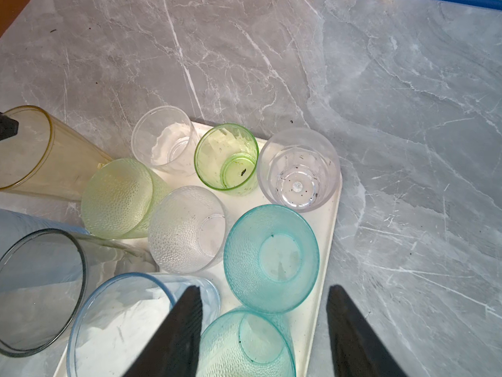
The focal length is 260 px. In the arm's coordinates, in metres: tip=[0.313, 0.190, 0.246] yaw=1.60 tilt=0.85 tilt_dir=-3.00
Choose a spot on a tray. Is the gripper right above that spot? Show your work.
Tray: at (321, 217)
Spot straight below the gripper: (284, 278)
Error right in the image ≈ 0.042 m
Error up in the image ≈ 0.059 m
Image right, in the arm's axes = (cos(yaw), sin(yaw)) = (cos(1.60), sin(1.60)) = (-0.029, 1.000)
Image up, in the arm's axes = (-sin(yaw), cos(yaw)) = (-1.000, -0.029)
Move = error right × image right + error up × image up = 0.042 × (-0.029, 1.000) + 0.059 × (-1.000, -0.029) = (-0.060, 0.040) m
New position = tip + move = (0.313, 0.190) + (-0.060, 0.040) = (0.253, 0.230) m
Distance to move = √((-0.060)² + 0.040²) = 0.072 m
Lined up (within 0.02 m)? 0.072 ≥ 0.02, so no
